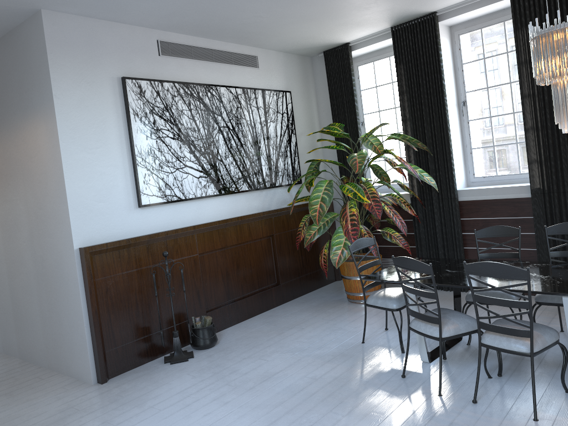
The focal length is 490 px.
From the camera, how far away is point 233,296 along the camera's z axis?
5717 millimetres

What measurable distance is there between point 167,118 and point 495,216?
377 cm

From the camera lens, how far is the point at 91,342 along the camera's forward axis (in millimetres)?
4360

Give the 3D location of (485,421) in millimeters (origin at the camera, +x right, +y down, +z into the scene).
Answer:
(1219, 1386, 2981)

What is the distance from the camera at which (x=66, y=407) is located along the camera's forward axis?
12.9 ft

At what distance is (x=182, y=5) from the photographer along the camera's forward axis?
179 inches

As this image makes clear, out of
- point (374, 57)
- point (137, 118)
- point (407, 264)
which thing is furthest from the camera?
point (374, 57)

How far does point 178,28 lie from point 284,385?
12.1 ft

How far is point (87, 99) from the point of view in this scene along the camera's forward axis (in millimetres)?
4493

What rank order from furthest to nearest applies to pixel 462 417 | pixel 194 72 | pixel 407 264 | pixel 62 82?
pixel 194 72
pixel 62 82
pixel 407 264
pixel 462 417

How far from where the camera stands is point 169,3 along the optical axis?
4450mm

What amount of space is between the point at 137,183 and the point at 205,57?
2.10 meters

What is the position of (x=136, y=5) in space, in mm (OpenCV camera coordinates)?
(-1329, -1686, 4420)

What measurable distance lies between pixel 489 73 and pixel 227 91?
10.1ft

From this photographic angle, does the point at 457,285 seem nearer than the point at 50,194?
Yes

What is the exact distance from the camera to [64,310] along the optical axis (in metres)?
4.55

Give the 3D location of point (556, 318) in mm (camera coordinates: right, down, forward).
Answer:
(2551, 1168, 4599)

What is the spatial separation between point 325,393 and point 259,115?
11.9ft

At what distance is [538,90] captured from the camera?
504 centimetres

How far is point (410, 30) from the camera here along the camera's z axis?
595 cm

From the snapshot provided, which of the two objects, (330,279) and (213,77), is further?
(330,279)

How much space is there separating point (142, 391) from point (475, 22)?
17.4 ft

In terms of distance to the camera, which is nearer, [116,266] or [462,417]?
[462,417]
